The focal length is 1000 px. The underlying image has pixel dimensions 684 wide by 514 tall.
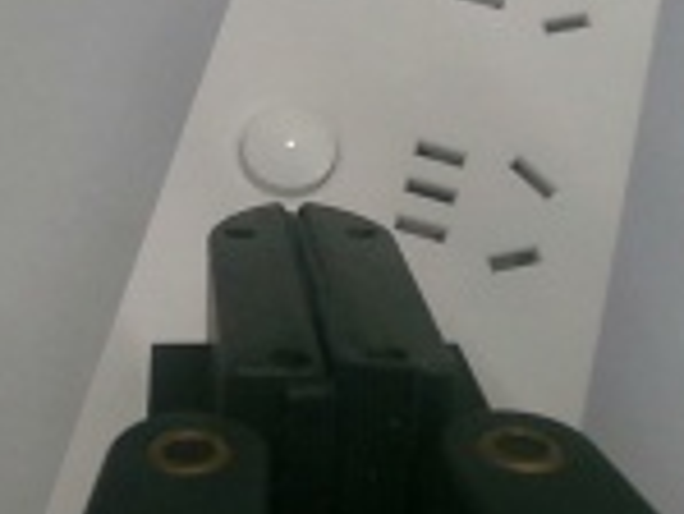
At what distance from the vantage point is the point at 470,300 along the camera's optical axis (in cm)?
14.9

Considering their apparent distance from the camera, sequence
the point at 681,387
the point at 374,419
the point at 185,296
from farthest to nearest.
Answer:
the point at 681,387 → the point at 185,296 → the point at 374,419

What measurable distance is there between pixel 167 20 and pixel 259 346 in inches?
5.08

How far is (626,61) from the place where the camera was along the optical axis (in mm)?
166

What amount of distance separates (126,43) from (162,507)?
0.466ft

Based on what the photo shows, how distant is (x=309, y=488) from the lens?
75mm

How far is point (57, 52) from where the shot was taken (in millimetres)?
187

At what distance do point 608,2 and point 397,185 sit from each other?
49mm

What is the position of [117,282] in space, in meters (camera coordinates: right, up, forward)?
(-0.040, -0.004, 0.174)

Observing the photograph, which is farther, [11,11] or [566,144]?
[11,11]

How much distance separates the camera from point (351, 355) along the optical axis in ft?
0.247

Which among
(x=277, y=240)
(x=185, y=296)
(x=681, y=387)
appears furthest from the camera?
(x=681, y=387)

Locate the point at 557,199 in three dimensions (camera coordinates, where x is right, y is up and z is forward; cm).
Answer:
(3.1, 0.9, 15.6)

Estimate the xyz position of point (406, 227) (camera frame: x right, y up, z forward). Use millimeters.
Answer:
(9, 5, 152)

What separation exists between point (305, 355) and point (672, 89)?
14.7 centimetres

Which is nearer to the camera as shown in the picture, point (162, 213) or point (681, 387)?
point (162, 213)

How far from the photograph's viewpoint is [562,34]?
16.6 cm

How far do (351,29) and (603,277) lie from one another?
5.4 centimetres

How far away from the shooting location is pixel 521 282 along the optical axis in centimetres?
15.1

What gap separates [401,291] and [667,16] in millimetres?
144

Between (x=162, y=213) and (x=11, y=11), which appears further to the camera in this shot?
(x=11, y=11)

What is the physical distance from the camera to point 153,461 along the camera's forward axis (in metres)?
0.068

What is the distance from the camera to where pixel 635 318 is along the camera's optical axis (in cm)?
18.7
